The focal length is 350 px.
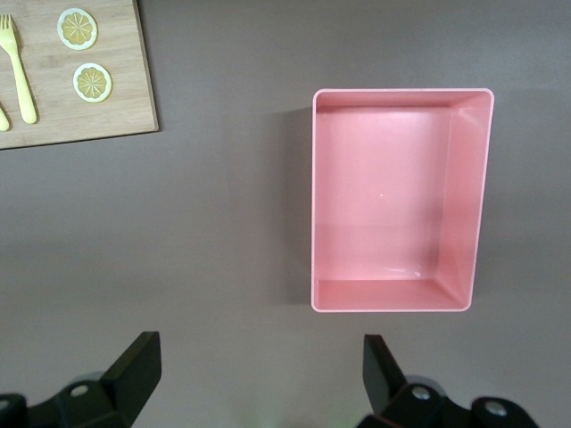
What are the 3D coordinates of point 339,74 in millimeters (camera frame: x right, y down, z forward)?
(82, -223, 544)

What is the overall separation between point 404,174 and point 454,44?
21.3 centimetres

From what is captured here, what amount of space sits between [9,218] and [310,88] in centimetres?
56.4

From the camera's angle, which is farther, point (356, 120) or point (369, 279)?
point (369, 279)

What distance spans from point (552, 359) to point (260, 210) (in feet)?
1.999

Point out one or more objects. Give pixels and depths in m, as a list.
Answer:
- bin (401,299): 0.545 m

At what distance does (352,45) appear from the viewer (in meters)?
0.535

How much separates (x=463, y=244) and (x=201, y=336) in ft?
1.576

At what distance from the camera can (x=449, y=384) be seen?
2.145 ft

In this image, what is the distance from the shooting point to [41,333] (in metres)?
0.643

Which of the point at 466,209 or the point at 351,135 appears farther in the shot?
the point at 351,135

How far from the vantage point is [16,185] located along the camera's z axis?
1.923 ft

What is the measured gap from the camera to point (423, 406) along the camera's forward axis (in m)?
0.098

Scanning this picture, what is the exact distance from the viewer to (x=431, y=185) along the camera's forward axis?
577mm

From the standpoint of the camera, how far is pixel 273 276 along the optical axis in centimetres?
61.5

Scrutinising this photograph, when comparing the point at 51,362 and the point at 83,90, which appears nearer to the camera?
the point at 83,90

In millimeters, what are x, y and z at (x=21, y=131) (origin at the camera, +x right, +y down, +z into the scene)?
(-431, -136, 555)

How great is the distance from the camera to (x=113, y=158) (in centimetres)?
57.5
